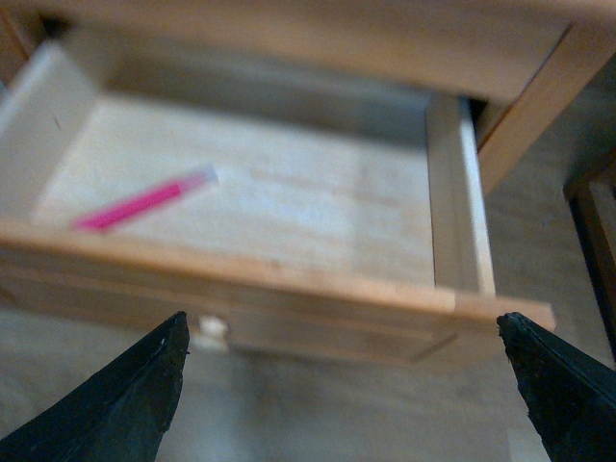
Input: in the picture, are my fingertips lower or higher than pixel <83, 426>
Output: Higher.
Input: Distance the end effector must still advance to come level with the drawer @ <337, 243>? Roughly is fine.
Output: Roughly 0.20m.
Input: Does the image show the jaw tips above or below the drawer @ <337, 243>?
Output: Below.
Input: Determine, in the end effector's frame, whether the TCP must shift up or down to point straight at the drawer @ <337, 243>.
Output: Down.
